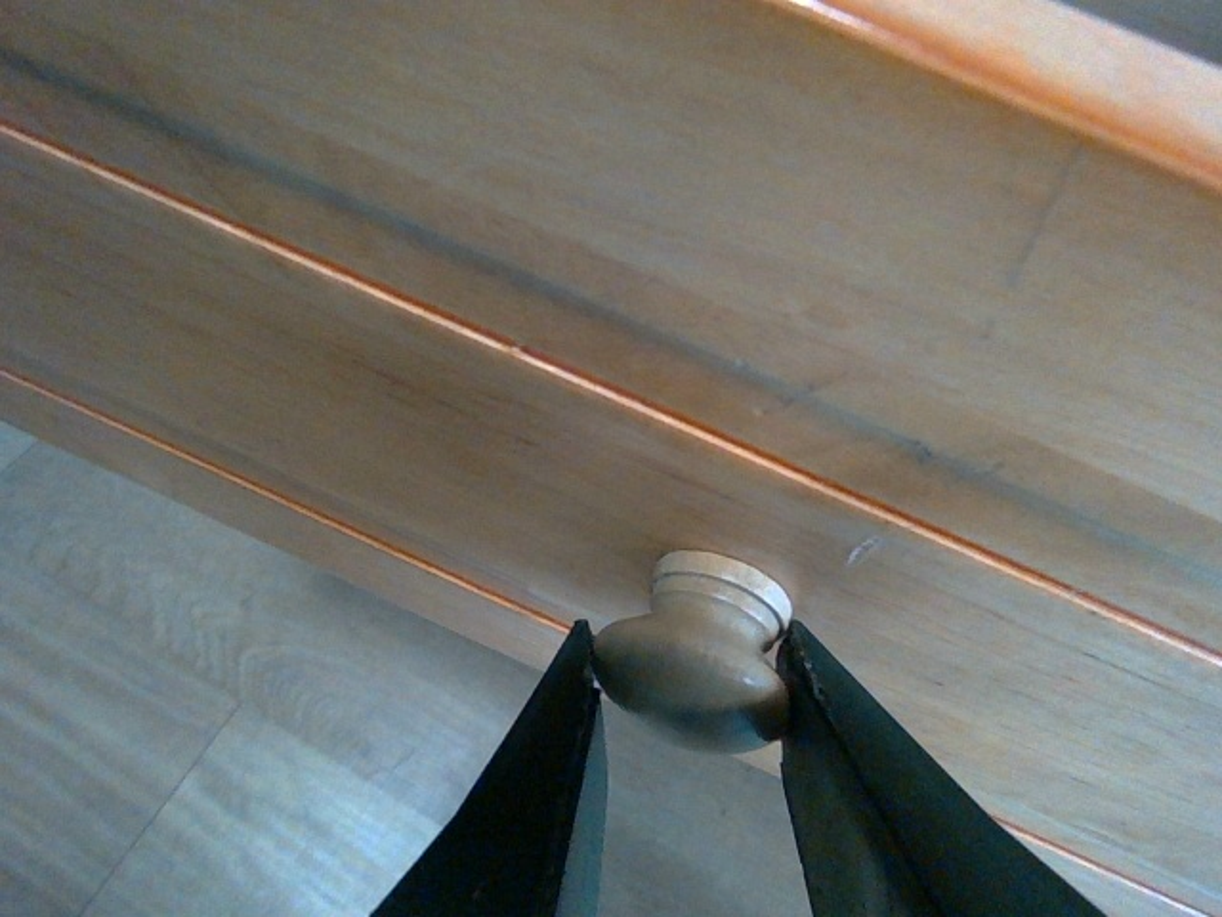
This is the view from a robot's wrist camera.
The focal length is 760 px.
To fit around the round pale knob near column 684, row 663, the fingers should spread 1.9 centimeters.
